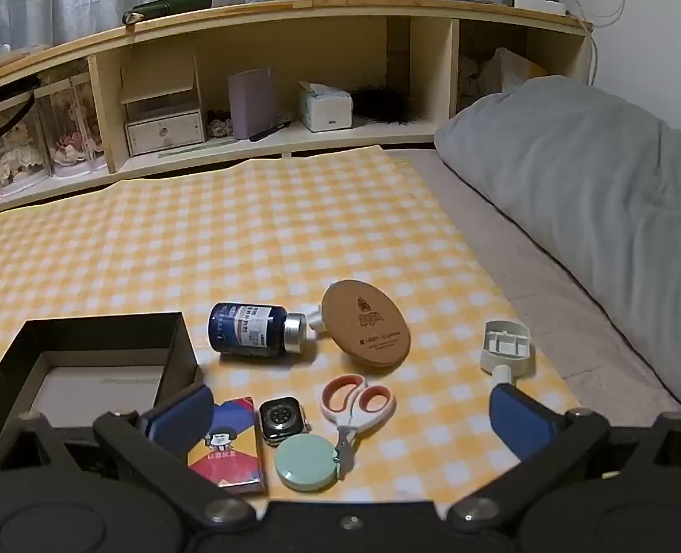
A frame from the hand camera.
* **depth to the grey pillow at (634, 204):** 44.1 centimeters
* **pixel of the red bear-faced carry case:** Not in view
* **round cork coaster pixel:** (366, 325)
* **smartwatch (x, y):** (281, 418)
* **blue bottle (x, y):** (254, 329)
